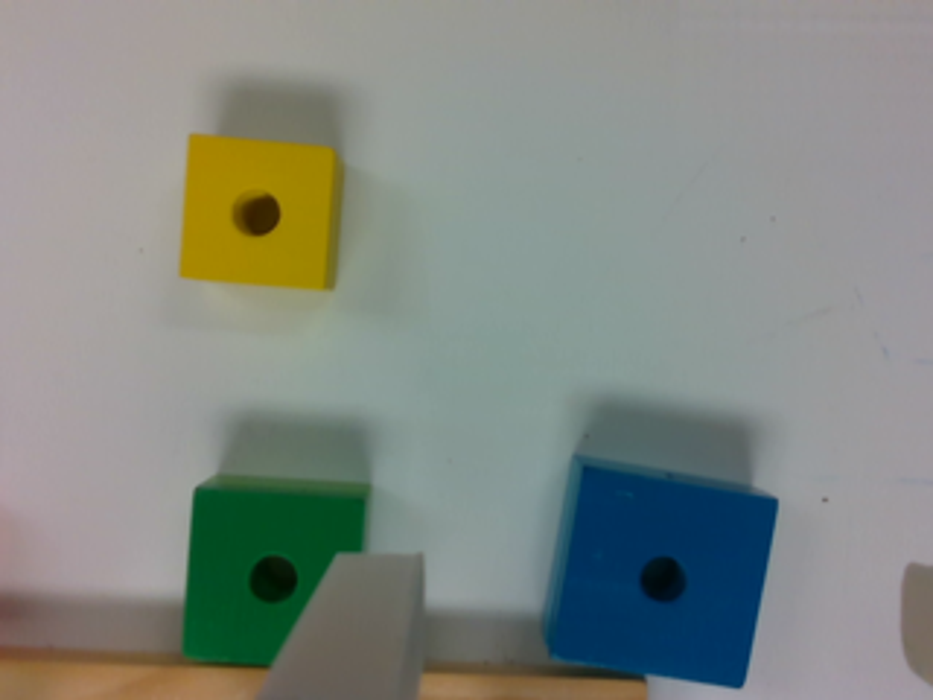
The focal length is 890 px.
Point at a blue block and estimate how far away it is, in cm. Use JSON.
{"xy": [663, 549], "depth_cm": 31.5}
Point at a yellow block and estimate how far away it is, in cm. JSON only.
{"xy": [260, 196], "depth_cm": 32.5}
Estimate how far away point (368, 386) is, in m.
0.341
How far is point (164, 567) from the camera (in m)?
0.342
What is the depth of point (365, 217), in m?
0.339
